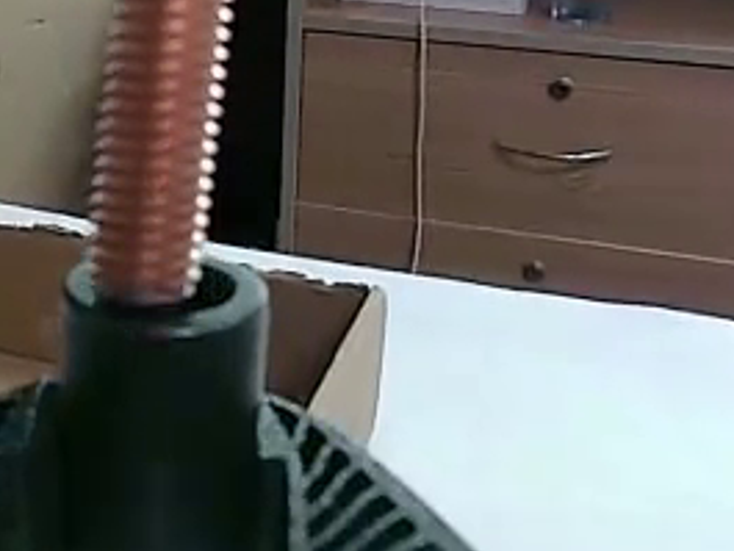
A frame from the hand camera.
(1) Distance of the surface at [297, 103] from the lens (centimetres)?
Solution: That's 174.3 cm.
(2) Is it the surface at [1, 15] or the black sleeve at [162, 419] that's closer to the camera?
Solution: The black sleeve at [162, 419] sits closer.
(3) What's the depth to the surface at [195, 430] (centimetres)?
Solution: About 12.2 cm from the camera.
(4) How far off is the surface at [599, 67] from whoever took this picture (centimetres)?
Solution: Maybe 164.2 cm.
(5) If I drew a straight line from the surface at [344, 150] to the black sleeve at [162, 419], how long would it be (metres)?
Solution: The distance is about 1.655 m.
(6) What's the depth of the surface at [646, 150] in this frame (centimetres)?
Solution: It's roughly 167.2 cm from the lens.
